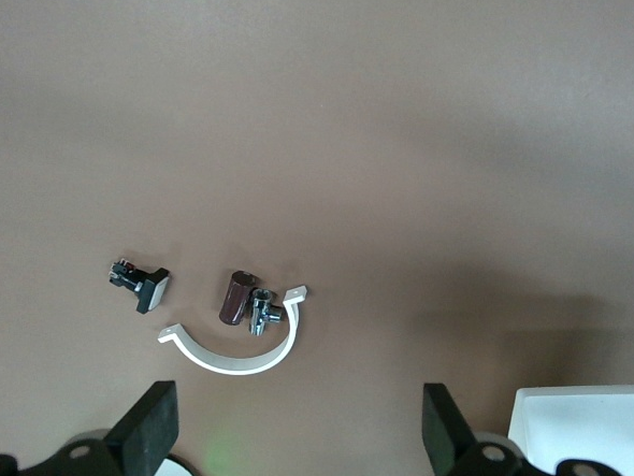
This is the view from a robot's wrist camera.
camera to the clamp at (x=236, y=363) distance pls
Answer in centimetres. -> Estimated at 54.7 cm.
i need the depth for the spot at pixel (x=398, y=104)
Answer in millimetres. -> Maybe 413 mm.
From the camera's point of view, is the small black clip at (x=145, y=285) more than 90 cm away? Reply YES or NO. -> NO
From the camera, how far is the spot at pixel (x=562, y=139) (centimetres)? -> Close to 41.8 cm.
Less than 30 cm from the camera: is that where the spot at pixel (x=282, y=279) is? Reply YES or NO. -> NO
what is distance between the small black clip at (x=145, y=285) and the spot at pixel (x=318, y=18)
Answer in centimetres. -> It's about 33.9 cm.
